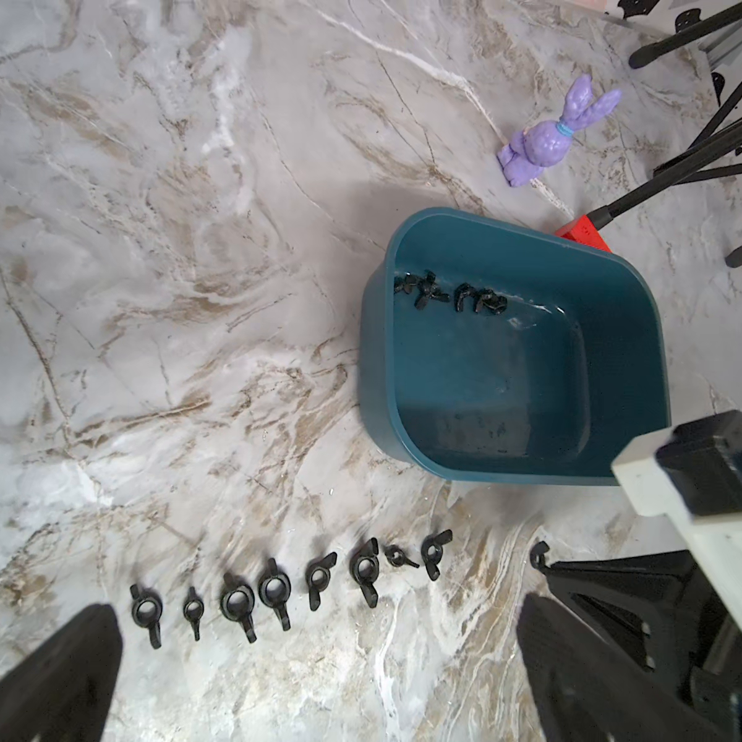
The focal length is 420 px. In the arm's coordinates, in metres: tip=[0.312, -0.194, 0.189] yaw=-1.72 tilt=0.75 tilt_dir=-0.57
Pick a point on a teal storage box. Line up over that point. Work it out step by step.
Teal storage box: pixel (519, 395)
Going straight down, the gripper lands at: (219, 531)
Offset right in the image ≈ 0.239 m
Offset up in the image ≈ 0.092 m
Image right, in the arm's axes = (cos(yaw), sin(yaw)) = (cos(-1.72), sin(-1.72)) = (-0.149, -0.989)
Image up, in the arm's axes = (-sin(yaw), cos(yaw)) = (0.989, -0.149)
Move = offset right × image right + offset up × image up = 0.239 × (-0.149, -0.989) + 0.092 × (0.989, -0.149) = (0.055, -0.250) m
New position = tip + move = (0.312, -0.194) + (0.055, -0.250) = (0.367, -0.444) m
Length of the move = √(0.055² + (-0.250)²) = 0.256 m
Lined up to begin with (within 0.02 m)? 0.256 ≥ 0.02, so no
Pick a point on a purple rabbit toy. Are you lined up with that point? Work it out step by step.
Purple rabbit toy: pixel (535, 150)
Going straight down, the gripper lands at: (219, 531)
Offset right in the image ≈ 0.239 m
Offset up in the image ≈ 0.278 m
Image right, in the arm's axes = (cos(yaw), sin(yaw)) = (cos(-1.72), sin(-1.72)) = (-0.149, -0.989)
Image up, in the arm's axes = (-sin(yaw), cos(yaw)) = (0.989, -0.149)
Move = offset right × image right + offset up × image up = 0.239 × (-0.149, -0.989) + 0.278 × (0.989, -0.149) = (0.239, -0.278) m
New position = tip + move = (0.312, -0.194) + (0.239, -0.278) = (0.551, -0.472) m
Length of the move = √(0.239² + (-0.278)²) = 0.367 m
Lined up (within 0.02 m)? 0.367 ≥ 0.02, so no
